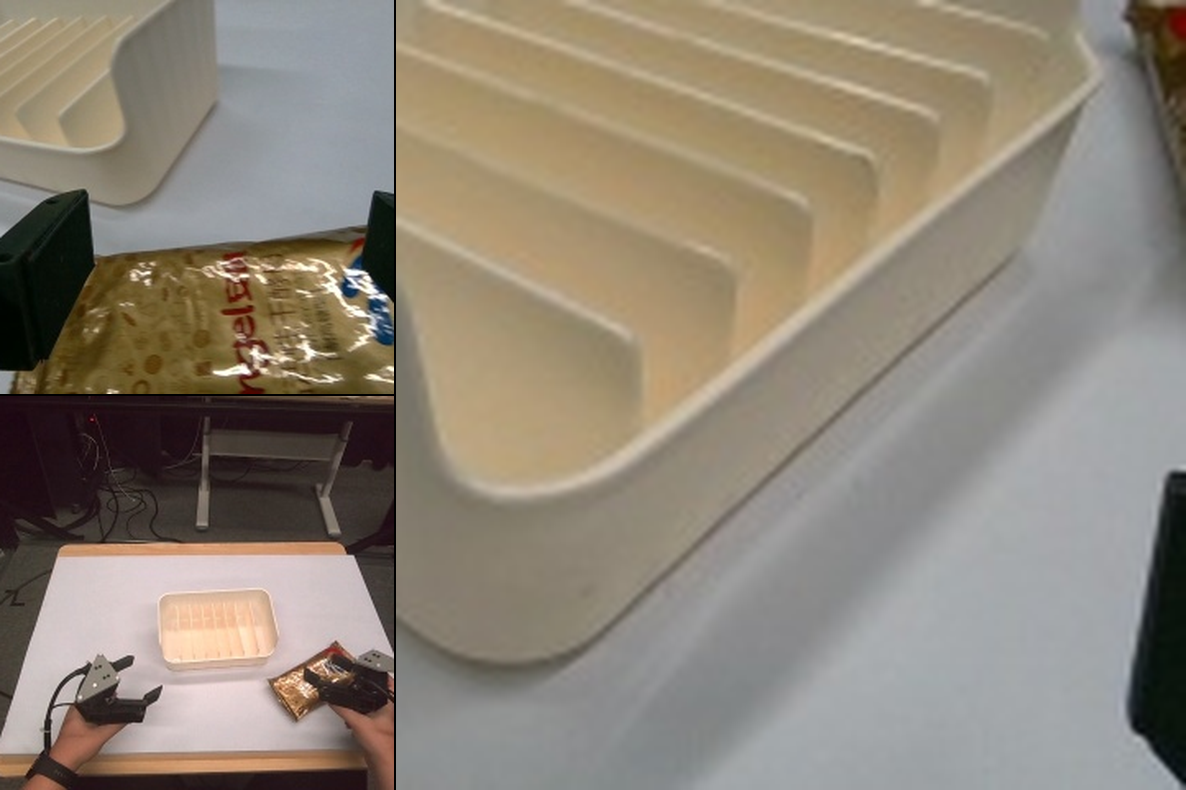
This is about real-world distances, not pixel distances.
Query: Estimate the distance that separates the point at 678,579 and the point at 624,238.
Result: Roughly 2.6 inches.
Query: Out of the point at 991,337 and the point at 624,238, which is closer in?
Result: The point at 624,238.
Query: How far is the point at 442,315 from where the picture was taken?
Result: Roughly 8.5 inches.
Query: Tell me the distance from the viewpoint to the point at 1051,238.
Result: Roughly 14.0 inches.
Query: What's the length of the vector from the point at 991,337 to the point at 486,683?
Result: Roughly 6.4 inches.
